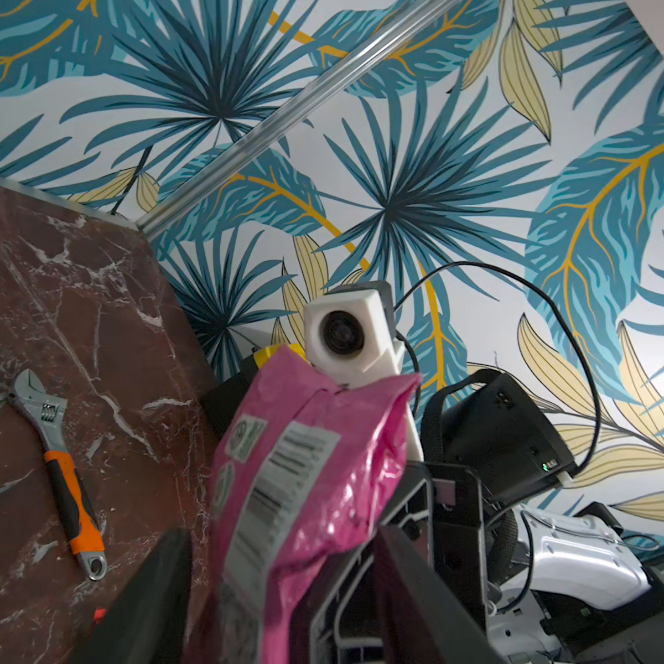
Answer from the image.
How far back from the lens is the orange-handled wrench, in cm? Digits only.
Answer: 35.7
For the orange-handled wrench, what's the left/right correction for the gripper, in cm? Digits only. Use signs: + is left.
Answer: 20.8
